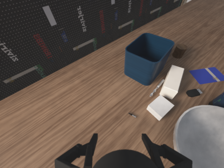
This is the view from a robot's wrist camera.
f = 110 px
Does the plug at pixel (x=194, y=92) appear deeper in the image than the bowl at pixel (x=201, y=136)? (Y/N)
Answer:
Y
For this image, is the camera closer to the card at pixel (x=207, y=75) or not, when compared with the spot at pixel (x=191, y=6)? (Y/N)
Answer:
Y
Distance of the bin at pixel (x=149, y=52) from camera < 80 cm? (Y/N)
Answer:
Y
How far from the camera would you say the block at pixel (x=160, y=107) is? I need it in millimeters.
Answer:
240 mm
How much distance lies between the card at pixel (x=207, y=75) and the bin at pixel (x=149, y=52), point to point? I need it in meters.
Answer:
0.181 m
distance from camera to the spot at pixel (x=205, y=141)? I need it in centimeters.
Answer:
21.1 cm
